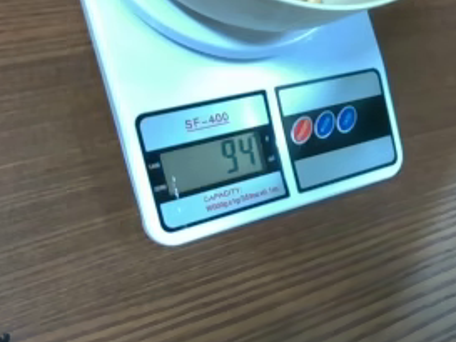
**Question:** What's the depth to the scale?
[A] 27.0 centimetres [B] 57.8 centimetres [C] 12.6 centimetres
**Answer:** [A] 27.0 centimetres

**Question:** More than 0.8 centimetres wide: is that true of the grey display?
[A] Yes [B] No
**Answer:** [A] Yes

**Question:** If you measured the grey display with a tape, what would you get along its longest side?
[A] 4.9 centimetres [B] 16.8 centimetres [C] 7.4 centimetres [D] 11.1 centimetres
**Answer:** [A] 4.9 centimetres

